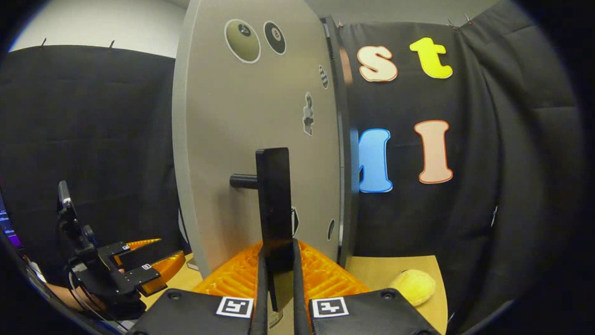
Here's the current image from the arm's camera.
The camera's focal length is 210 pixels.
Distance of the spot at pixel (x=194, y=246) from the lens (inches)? 4.1 in.
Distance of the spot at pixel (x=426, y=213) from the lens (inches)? 28.7 in.
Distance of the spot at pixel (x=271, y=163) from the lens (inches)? 4.4 in.
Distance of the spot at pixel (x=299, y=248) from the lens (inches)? 5.2 in.
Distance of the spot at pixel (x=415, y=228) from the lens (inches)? 29.5 in.
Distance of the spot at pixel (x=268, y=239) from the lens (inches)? 4.4 in.
